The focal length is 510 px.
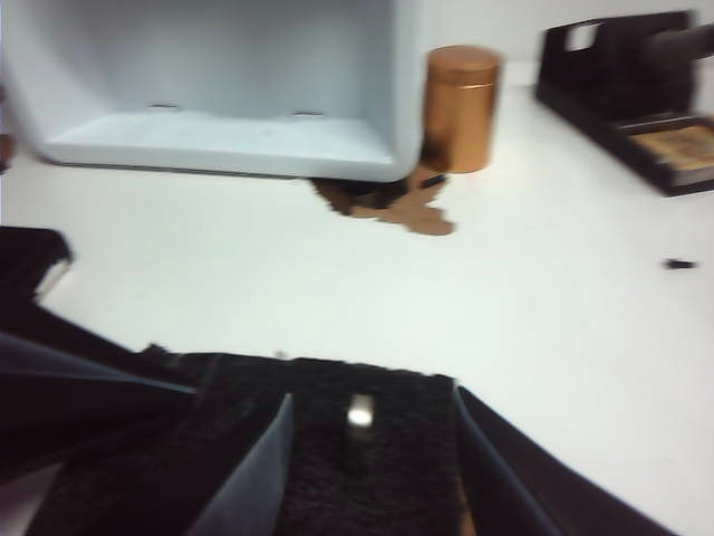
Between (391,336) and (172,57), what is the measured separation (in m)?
0.230

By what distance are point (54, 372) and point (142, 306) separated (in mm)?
130

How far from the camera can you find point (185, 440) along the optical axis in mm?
148

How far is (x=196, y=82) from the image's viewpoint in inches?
12.80

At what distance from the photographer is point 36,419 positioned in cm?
10.7

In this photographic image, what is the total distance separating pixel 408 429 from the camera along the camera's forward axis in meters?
0.149

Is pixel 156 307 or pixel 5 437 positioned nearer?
pixel 5 437

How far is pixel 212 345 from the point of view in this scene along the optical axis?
0.211 meters

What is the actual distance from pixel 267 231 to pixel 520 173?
0.524 ft

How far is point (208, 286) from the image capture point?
23.8 cm

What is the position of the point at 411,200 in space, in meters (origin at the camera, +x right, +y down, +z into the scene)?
(0.027, -0.038, 0.291)

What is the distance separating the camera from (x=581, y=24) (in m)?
0.355

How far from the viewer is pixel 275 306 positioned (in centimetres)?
22.8

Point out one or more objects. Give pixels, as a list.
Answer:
- single USB flash drive (359, 412)

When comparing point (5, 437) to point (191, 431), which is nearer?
point (5, 437)

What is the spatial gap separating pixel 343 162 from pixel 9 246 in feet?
0.558

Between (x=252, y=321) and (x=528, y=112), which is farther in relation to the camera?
(x=528, y=112)

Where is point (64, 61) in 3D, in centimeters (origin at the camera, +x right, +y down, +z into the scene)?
(-18.5, -12.6, 31.4)
